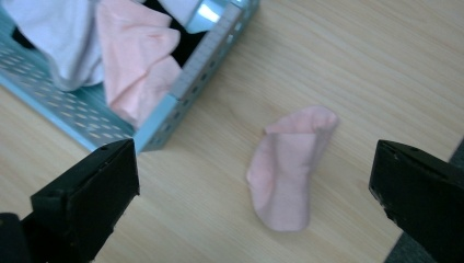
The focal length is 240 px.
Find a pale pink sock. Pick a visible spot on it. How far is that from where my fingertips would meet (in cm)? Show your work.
Where the fingertips would meet: pixel (250, 145), depth ≈ 11.2 cm
Pale pink sock: pixel (292, 145), depth ≈ 24.0 cm
Ahead = object depth - fingertip depth = 24.0 - 11.2 = 12.8 cm
Right of the fingertips ≈ 5.3 cm
Down from the fingertips ≈ 0.7 cm
Total distance = √(ahead² + right² + down²) = √(12.8² + 5.3² + 0.7²) = 13.9 cm
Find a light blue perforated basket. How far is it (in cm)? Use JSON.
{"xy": [76, 110], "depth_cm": 20.9}
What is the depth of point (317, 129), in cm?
23.9
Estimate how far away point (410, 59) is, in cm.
23.6
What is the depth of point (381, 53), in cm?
23.9
